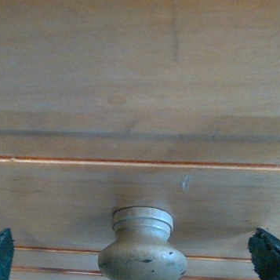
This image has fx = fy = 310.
The range from the camera to the pale knob located at <142, 252> is 8cm.
